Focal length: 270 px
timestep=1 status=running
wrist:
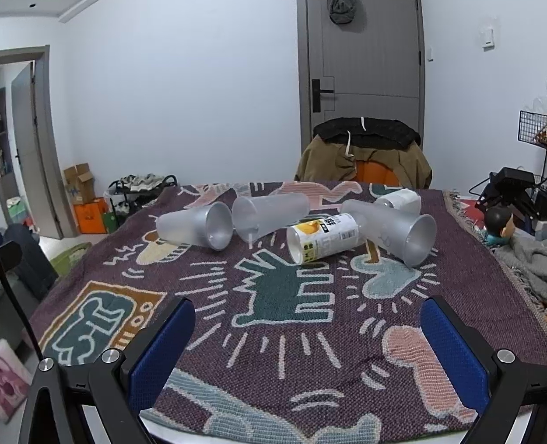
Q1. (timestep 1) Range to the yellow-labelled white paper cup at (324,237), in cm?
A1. That's 40.6 cm.

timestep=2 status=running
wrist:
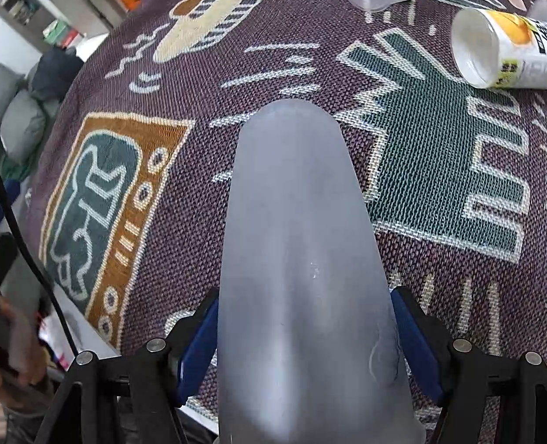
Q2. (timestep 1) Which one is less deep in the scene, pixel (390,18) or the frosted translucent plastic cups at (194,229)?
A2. The frosted translucent plastic cups at (194,229).

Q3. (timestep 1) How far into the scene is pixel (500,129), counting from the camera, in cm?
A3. 74.9 cm.

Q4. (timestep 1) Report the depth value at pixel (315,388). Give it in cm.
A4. It's roughly 22.8 cm from the lens.

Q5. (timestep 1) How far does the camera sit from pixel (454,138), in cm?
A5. It's 119.4 cm away.

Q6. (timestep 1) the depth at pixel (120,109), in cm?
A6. Depth: 191.6 cm.

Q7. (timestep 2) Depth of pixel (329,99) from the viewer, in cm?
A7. It's roughly 16.8 cm from the lens.

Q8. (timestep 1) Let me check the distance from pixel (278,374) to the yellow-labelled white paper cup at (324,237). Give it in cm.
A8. Roughly 22.1 cm in a straight line.

